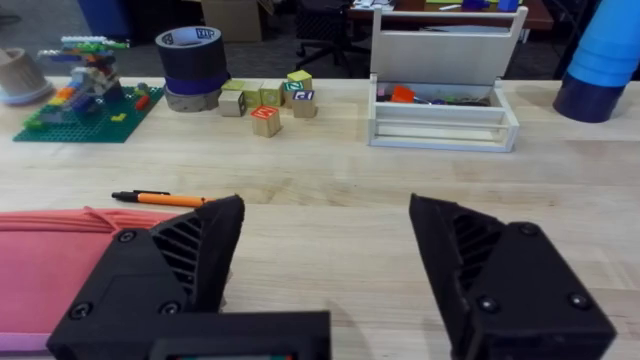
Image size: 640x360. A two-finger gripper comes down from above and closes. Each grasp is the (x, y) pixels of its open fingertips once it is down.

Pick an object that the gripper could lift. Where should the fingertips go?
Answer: [[243, 120], [290, 132]]

